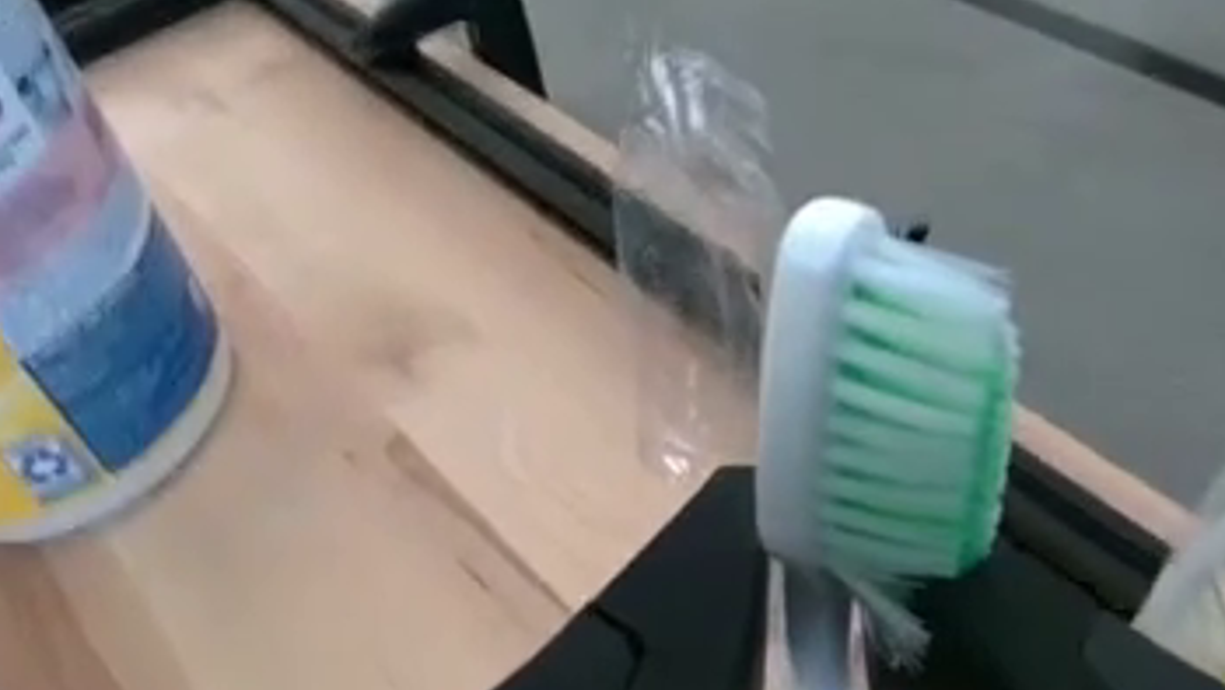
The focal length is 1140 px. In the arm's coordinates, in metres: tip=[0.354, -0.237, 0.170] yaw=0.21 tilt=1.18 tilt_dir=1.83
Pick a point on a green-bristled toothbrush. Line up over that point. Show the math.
Green-bristled toothbrush: at (887, 436)
Going straight down, the gripper lands at: (814, 512)
Gap right in the picture ≈ 0.006 m
Gap up in the picture ≈ -0.010 m, after correcting for the viewing angle (in raw pixels, the point is above the landing spot)
Picture right, in the arm's axes = (cos(yaw), sin(yaw)) = (cos(0.21), sin(0.21)) = (0.978, 0.208)
Picture up, in the arm's axes = (-sin(yaw), cos(yaw)) = (-0.208, 0.978)
Move = gap right * picture right + gap up * picture up = 0.006 * (0.978, 0.208) + (-0.010) * (-0.208, 0.978) = (0.008, -0.009) m
New position = tip + move = (0.354, -0.237) + (0.008, -0.009) = (0.362, -0.246) m
Length of the move = sqrt(0.008^2 + (-0.009)^2) = 0.012 m
Lined up before moving (within 0.02 m)? 0.012 < 0.02, so yes
